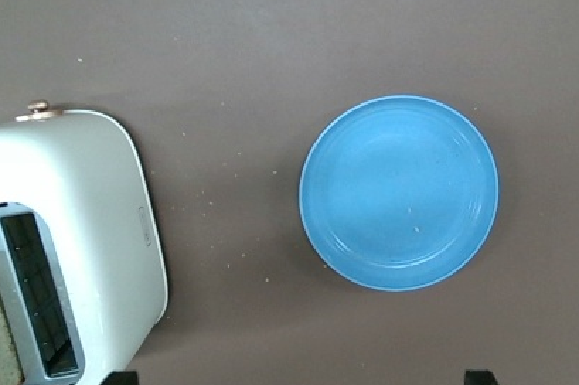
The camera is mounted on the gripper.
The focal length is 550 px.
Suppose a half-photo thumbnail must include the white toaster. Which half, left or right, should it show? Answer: left
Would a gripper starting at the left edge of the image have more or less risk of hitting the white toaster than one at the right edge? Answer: more
